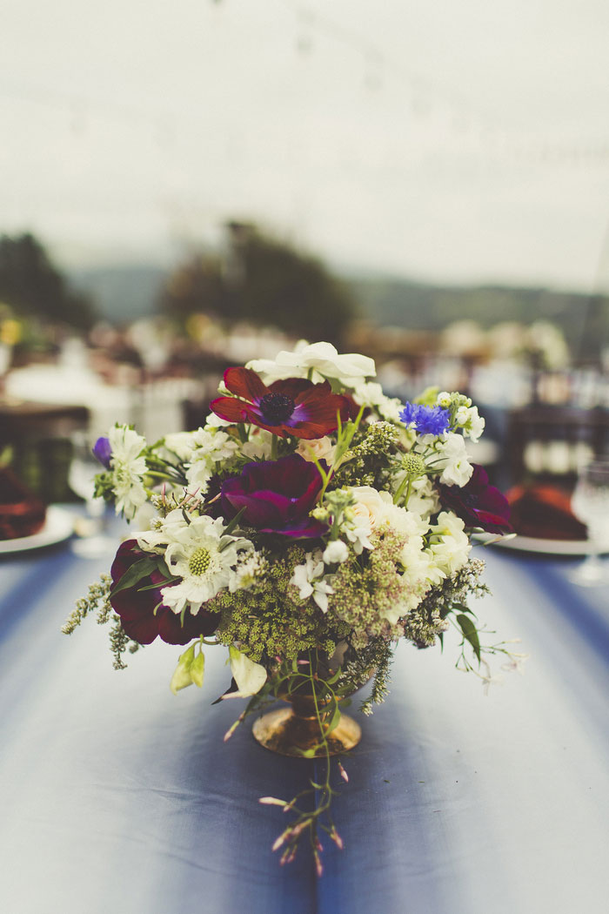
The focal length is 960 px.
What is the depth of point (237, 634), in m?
0.633
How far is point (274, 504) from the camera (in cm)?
62.0
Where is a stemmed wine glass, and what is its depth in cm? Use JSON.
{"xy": [93, 506], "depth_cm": 126.6}
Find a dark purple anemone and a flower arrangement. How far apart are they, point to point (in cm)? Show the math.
Dark purple anemone: pixel (281, 405), depth ≈ 66.1 cm
Flower arrangement: pixel (301, 544), depth ≈ 63.9 cm
Gap across the image ≈ 9.5 cm
Depth gap = 66.1 - 63.9 = 2.2 cm
Straight-line distance = sqrt(gap across the image^2 + depth gap^2) = sqrt(9.5^2 + 2.2^2) = 9.8 cm
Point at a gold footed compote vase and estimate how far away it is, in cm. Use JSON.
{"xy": [314, 708], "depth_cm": 74.1}
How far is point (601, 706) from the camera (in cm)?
81.4
